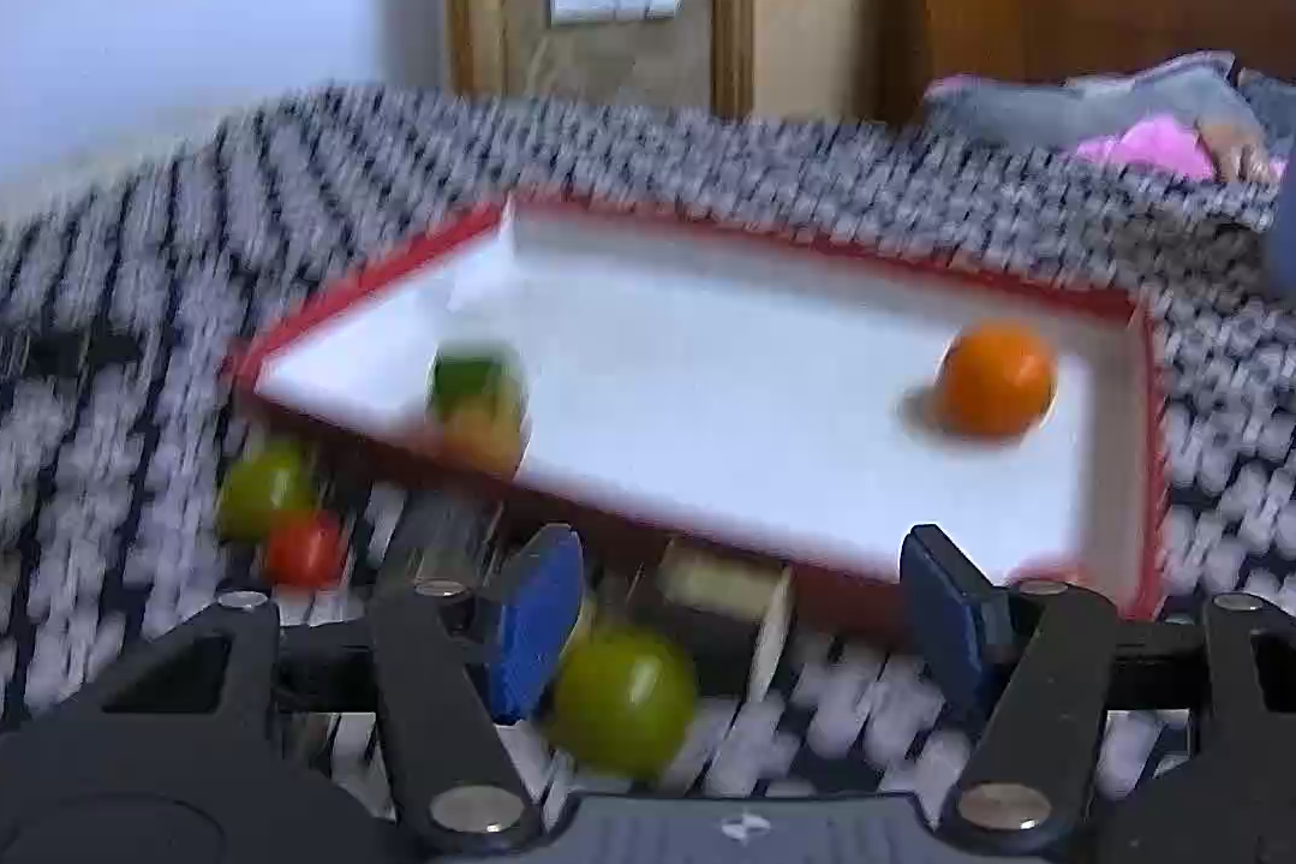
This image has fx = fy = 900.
Horizontal centring check: should the tray seen at (1145, 444) move left or right, with the camera held still?
Answer: left
Is the orange seen at (995, 380) more than 3cm wide?
Answer: Yes.
Using the green round fruit seen at (626, 698) as the origin, is the red tomato seen at (308, 548) up or down along the image's vertical axis?
Answer: up
The orange seen at (995, 380) remains still. In the picture, must the red tomato seen at (308, 548) travel down or up to get to it?
Answer: up
which way should the red tomato seen at (308, 548) move sideways to be horizontally centered in the image? one word please.
Answer: right
In this wrist photo, which way must the orange seen at (995, 380) be shifted sideways to sit at the horizontal centre?
Answer: left
Relative to the photo, should the tray seen at (1145, 444) be pushed down or up so it arrives at the green round fruit seen at (626, 698)?
Answer: down
Compared with the tray seen at (1145, 444), which side is the green round fruit seen at (626, 698) on in the image, left or right?
Answer: left
